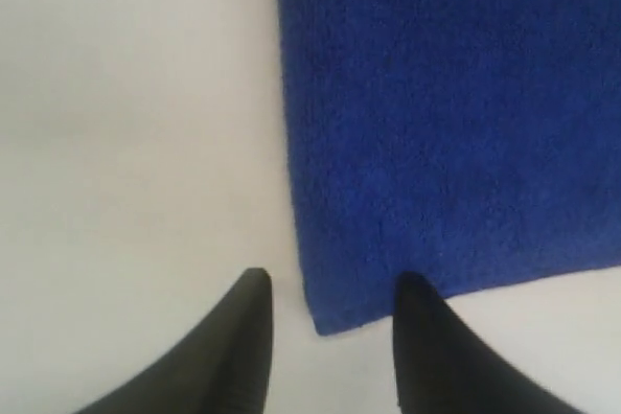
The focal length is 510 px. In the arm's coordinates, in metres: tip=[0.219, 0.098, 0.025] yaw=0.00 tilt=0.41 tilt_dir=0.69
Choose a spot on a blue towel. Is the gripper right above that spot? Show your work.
Blue towel: pixel (477, 88)
Going straight down, the gripper lands at: (306, 284)
Gap right in the picture ≈ 0.051 m
Gap up in the picture ≈ 0.054 m
Picture right, in the arm's axes = (cos(yaw), sin(yaw)) = (cos(0.00), sin(0.00)) = (1.000, 0.000)
Picture up, in the arm's axes = (-sin(yaw), cos(yaw)) = (0.000, 1.000)
Move = gap right × picture right + gap up × picture up = 0.051 × (1.000, 0.000) + 0.054 × (0.000, 1.000) = (0.051, 0.054) m
Goal = tip + move = (0.219, 0.098) + (0.051, 0.054) = (0.270, 0.152) m
Distance to move = √(0.051² + 0.054²) = 0.074 m
Lined up (within 0.02 m)? 0.074 ≥ 0.02, so no
